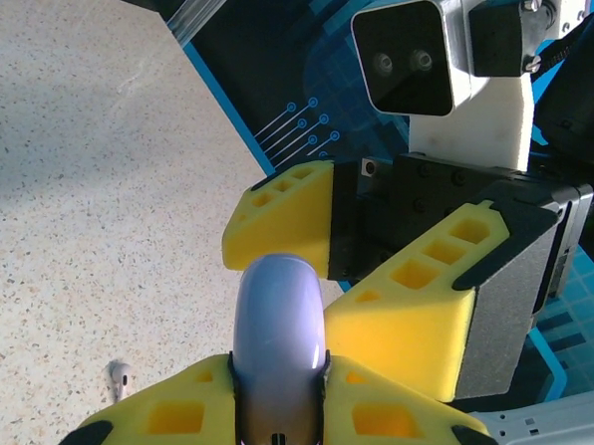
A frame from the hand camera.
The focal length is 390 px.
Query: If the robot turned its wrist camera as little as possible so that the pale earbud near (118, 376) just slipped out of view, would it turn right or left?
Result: Right.
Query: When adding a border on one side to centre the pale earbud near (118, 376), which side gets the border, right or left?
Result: Left.
